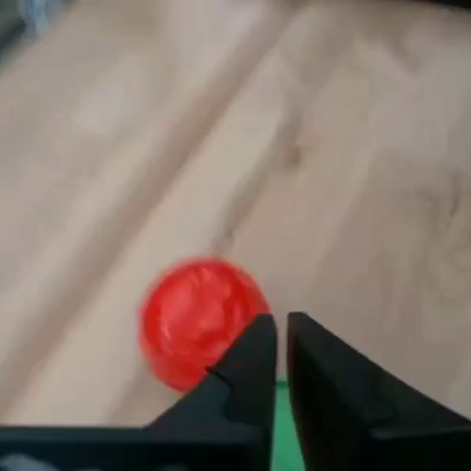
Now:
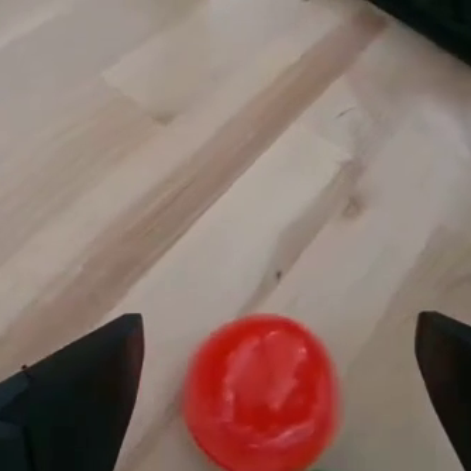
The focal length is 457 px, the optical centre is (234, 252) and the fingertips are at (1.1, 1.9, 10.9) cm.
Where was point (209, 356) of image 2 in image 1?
[154, 304]
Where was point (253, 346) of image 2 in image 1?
[186, 288]
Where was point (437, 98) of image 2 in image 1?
[369, 38]
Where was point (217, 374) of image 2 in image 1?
[155, 315]
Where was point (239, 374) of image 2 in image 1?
[174, 312]
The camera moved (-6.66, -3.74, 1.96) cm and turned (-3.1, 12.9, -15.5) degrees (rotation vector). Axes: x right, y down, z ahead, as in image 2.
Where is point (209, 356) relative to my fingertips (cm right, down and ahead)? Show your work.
Same point in image 1: (154, 304)
Lens distortion: small
Without the rotation = (154, 304) rotated by (3.1, -12.9, 15.5) degrees = (35, 243)
Disparity in x = 35 - 209 = -174 px
Pixels from centre = 35 - 234 = -199 px
Depth = (focal length × move right - pixels from centre × move ahead) / disparity = (457 × (-6.66) - (-199) × 1.96) / (-174) = (-3043.62 - (-390.04)) / (-174) = -2653.58 / (-174) = 15.3 cm
Right of the camera = (x - centre x) × depth / focal length = (209 - 234) × 15.3 / 457 = -0.8 cm
Down from the camera = (y - centre y) × depth / focal length = (356 - 252) × 15.3 / 457 = 3.5 cm
Offset = (right, down, depth) - fingertips = (-0.8, 3.5, 15.3) - (1.1, 1.9, 10.9) = (-1.9, 1.6, 4.4) cm
Would closing now pinch that exact spot? no
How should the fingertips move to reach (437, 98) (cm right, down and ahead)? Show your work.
Same point in image 1: (369, 38)
Lens distortion: small
Without the rotation = (369, 38) rotated by (3.1, -12.9, 15.5) degrees = (319, 49)
Disparity in x = 319 - 437 = -118 px
Pixels from centre = 319 - 234 = 85 px
Depth = (focal length × move right - pixels from centre × move ahead) / disparity = (457 × (-6.66) - 85 × 1.96) / (-118) = (-3043.62 - 166.6) / (-118) = -3210.22 / (-118) = 27.2 cm
Right of the camera ≈ 12.2 cm
Down from the camera ≈ -9.3 cm
Offset = (right, down, depth) - fingertips = (12.2, -9.3, 27.2) - (1.1, 1.9, 10.9) = (11.1, -11.2, 16.3) cm
Would closing now pinch that exact spot? no
